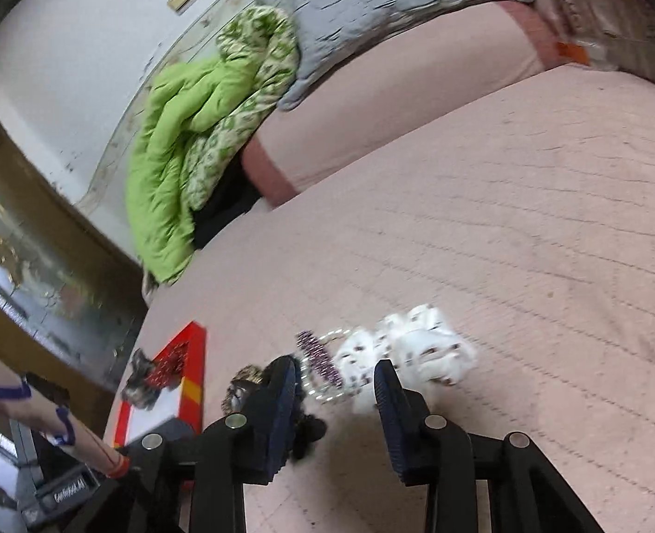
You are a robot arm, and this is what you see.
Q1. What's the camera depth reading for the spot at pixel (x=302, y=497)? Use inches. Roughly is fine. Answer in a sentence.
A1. I'd say 6 inches.

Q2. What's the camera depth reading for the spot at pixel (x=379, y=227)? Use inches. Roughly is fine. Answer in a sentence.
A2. I'd say 13 inches.

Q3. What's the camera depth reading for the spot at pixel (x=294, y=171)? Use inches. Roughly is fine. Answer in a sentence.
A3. I'd say 24 inches.

